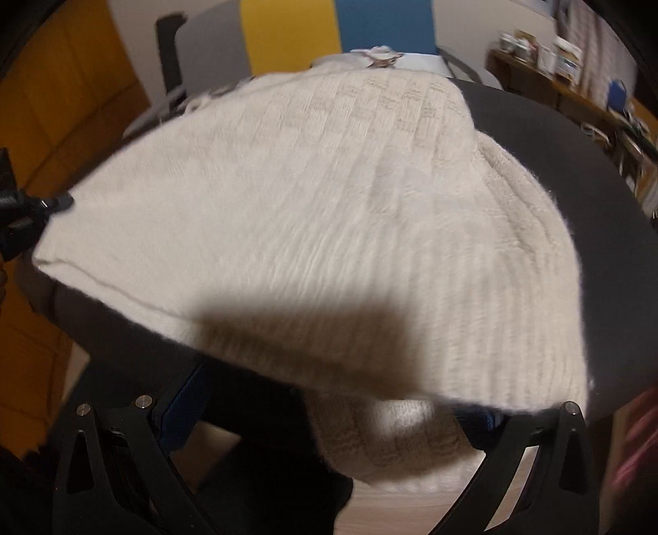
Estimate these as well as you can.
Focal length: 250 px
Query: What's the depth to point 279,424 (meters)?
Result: 0.107
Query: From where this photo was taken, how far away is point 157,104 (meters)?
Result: 0.713
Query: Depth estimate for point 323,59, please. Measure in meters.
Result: 0.654
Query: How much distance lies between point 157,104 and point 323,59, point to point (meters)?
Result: 0.718
